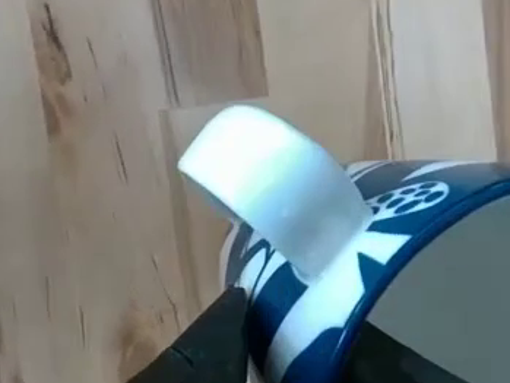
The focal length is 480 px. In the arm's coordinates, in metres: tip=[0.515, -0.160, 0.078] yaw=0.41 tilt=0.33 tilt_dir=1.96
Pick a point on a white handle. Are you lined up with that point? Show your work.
White handle: at (269, 180)
Spot straight below the gripper: (281, 310)
Gap right in the image: about -0.004 m
Gap up in the image: about 0.028 m
Image right, in the arm's axes = (cos(yaw), sin(yaw)) = (cos(0.41), sin(0.41)) = (0.917, 0.399)
Image up, in the arm's axes = (-sin(yaw), cos(yaw)) = (-0.399, 0.917)
Move = gap right * image right + gap up * image up = -0.004 * (0.917, 0.399) + 0.028 * (-0.399, 0.917) = (-0.015, 0.024) m
Target = tip + move = (0.515, -0.160) + (-0.015, 0.024) = (0.500, -0.136) m
Length of the move = sqrt((-0.015)^2 + 0.024^2) = 0.028 m
Lined up (within 0.02 m)? 0.028 >= 0.02, so no
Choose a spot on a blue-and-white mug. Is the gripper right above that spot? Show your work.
Blue-and-white mug: at (497, 297)
Spot straight below the gripper: (281, 310)
Gap right in the image: about 0.058 m
Gap up in the image: about 0.000 m
Image right, in the arm's axes = (cos(yaw), sin(yaw)) = (cos(0.41), sin(0.41)) = (0.917, 0.399)
Image up, in the arm's axes = (-sin(yaw), cos(yaw)) = (-0.399, 0.917)
Move = gap right * image right + gap up * image up = 0.058 * (0.917, 0.399) + 0.000 * (-0.399, 0.917) = (0.053, 0.023) m
Target = tip + move = (0.515, -0.160) + (0.053, 0.023) = (0.568, -0.137) m
Length of the move = sqrt(0.053^2 + 0.023^2) = 0.058 m
Lined up (within 0.02 m)? 0.058 >= 0.02, so no
